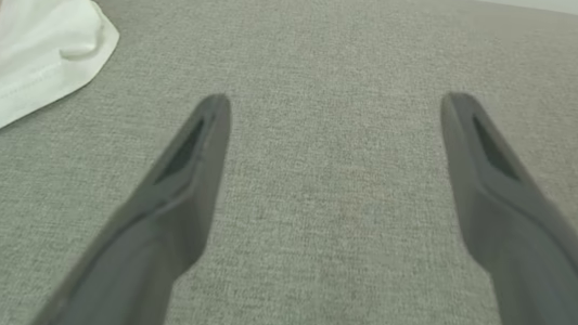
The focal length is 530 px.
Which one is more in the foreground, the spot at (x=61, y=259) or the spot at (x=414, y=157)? spot at (x=61, y=259)
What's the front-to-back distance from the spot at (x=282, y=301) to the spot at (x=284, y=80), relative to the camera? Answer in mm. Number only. 98
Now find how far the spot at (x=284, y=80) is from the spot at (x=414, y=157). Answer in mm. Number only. 90
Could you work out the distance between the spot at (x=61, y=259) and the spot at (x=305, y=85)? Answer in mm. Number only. 153
